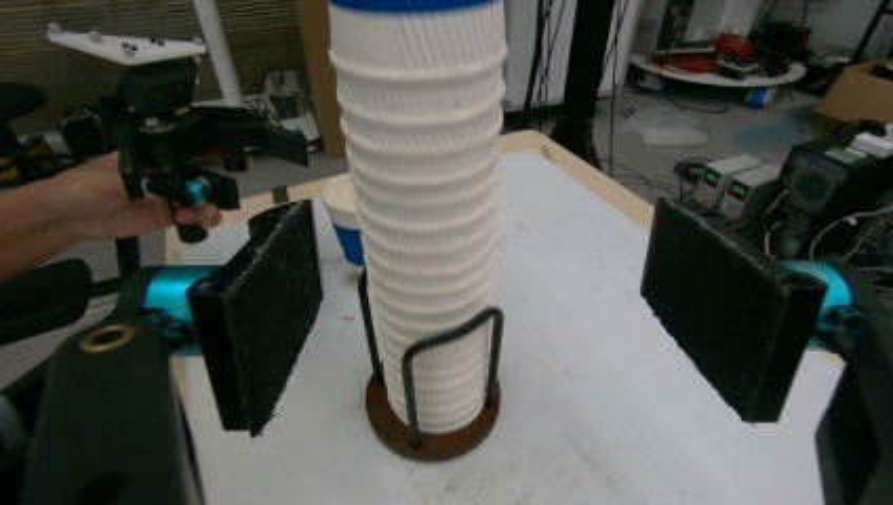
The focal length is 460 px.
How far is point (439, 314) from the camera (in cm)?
25.7
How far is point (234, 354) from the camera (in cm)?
7.2
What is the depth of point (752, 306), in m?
0.072
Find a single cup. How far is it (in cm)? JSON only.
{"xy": [342, 217], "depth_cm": 43.2}
